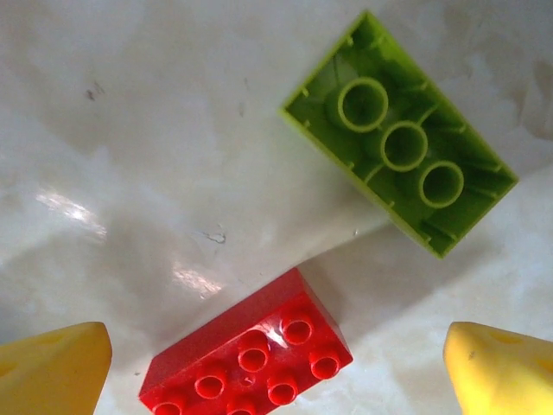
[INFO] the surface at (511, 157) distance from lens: 11.7 centimeters
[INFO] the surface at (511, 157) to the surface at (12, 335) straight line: 18.4 centimeters
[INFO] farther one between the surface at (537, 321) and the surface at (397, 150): the surface at (537, 321)
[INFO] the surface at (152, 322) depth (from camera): 12.0 centimeters
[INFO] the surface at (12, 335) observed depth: 11.6 centimeters
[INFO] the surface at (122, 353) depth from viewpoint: 12.2 centimeters
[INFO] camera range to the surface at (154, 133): 10.4 centimeters
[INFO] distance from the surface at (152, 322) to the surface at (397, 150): 10.0 centimeters
